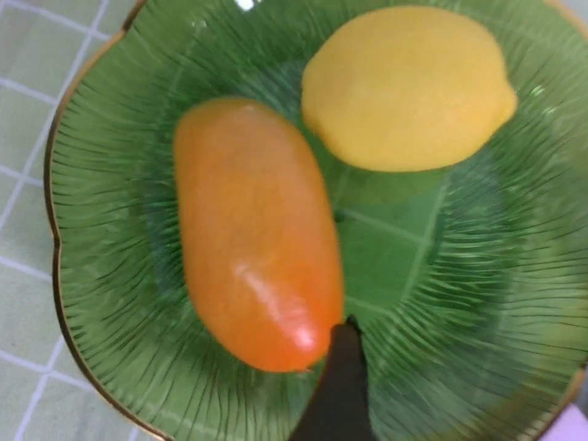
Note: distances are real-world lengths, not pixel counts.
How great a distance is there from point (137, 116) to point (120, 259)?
0.206 feet

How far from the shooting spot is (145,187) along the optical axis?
251mm

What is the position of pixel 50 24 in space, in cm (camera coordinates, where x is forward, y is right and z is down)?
(27.8, -12.1, -9.8)

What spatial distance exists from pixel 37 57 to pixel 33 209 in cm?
7.6

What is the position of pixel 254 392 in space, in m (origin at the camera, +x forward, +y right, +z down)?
(0.244, -0.017, 0.076)

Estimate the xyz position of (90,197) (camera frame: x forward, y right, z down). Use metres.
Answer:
(0.233, -0.085, -0.010)

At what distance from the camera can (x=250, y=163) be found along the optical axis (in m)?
0.184

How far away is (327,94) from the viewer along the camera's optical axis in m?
0.222

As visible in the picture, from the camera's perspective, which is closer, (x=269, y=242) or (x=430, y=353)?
(x=269, y=242)

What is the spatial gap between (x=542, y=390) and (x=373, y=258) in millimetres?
91

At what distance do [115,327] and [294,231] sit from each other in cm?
10.4

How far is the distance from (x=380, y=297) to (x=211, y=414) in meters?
0.095

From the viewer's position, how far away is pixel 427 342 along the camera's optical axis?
26.2 cm

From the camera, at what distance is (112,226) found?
0.241m

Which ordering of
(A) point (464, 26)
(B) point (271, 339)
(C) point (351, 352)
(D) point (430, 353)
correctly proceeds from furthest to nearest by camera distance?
(D) point (430, 353), (A) point (464, 26), (B) point (271, 339), (C) point (351, 352)

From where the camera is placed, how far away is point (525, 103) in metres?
0.260

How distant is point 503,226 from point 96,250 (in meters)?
0.188

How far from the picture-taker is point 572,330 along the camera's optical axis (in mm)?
238

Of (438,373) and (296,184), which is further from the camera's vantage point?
(438,373)

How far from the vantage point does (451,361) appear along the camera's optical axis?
0.842ft

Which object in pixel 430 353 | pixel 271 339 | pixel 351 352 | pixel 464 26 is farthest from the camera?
pixel 430 353

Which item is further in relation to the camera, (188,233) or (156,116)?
(156,116)

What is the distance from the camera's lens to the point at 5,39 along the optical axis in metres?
0.277
